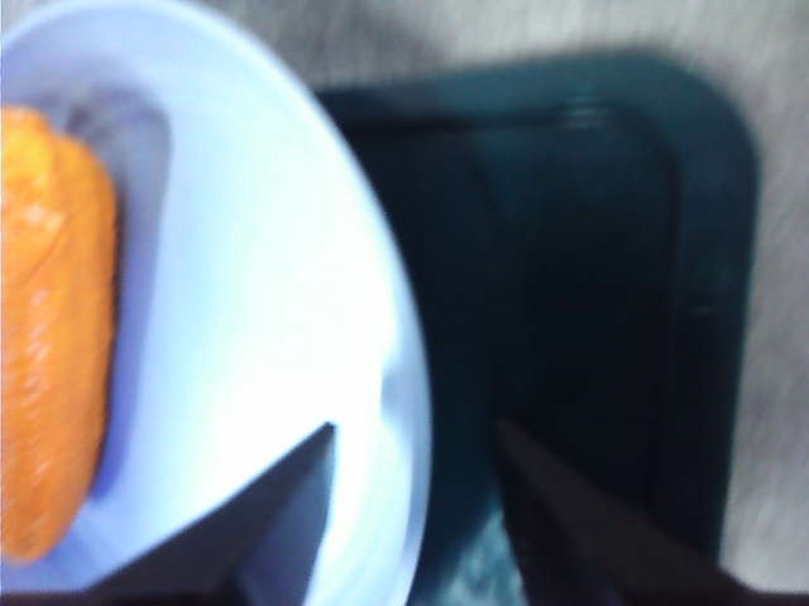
- tool tip to the yellow-orange corn seen at (51,328) along axis: 0.04 m.
- claw tip to the black tray seen at (594,253) distance: 0.05 m.
- gripper lateral delta to the blue plate seen at (254,291): Left 0.04 m.
- Own-frame vertical TCP shift toward the blue plate seen at (254,291): Up.
- pre-approach TCP alignment for the yellow-orange corn seen at (51,328): Left 0.10 m; up 0.01 m.
- the blue plate seen at (254,291) distance along gripper axis: 0.04 m.
